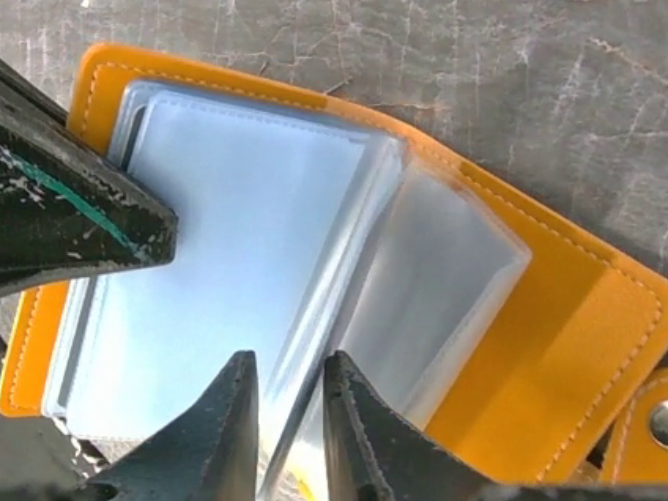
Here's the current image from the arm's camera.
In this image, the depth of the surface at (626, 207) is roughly 5.6 inches.
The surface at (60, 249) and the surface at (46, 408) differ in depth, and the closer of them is the surface at (60, 249).
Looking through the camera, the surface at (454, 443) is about 6.2 inches away.
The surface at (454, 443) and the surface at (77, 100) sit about 4.3 inches from each other.
